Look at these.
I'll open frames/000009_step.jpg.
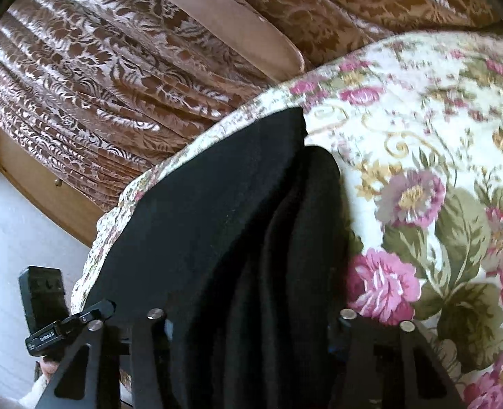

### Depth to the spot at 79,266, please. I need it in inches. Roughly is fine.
Approximately 54 inches

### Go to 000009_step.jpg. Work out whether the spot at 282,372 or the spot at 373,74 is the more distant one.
The spot at 373,74

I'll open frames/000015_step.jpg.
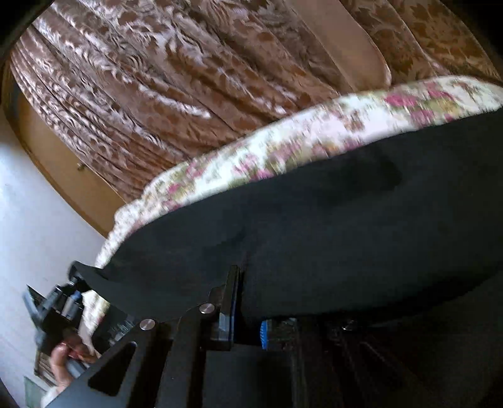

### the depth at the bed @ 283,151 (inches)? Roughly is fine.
Approximately 12 inches

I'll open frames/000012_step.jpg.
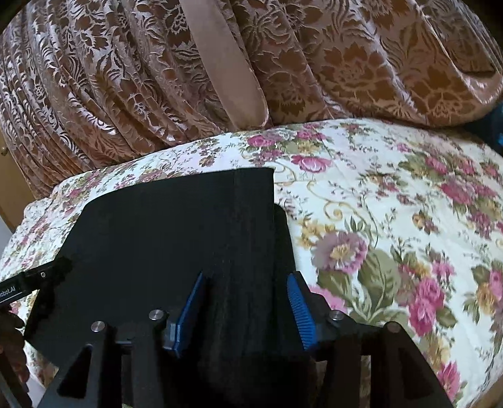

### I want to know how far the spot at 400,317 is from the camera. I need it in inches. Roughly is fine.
Approximately 4 inches

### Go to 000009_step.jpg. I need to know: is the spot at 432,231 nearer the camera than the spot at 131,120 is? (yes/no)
Yes

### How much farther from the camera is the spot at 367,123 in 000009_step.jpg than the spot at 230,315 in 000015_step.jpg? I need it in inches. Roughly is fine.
5 inches

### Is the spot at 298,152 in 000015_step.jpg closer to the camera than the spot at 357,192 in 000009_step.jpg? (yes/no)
No

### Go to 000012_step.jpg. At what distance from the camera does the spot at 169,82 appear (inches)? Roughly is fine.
Approximately 16 inches

